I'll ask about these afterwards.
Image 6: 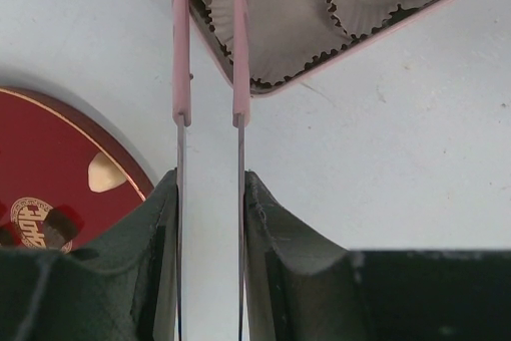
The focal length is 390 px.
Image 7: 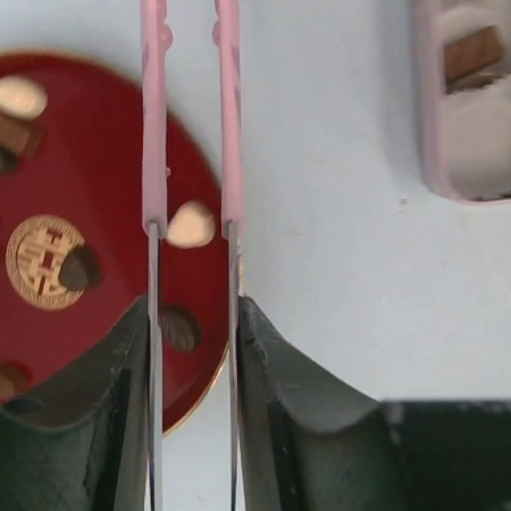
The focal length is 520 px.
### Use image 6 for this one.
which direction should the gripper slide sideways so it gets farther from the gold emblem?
right

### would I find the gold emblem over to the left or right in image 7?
left

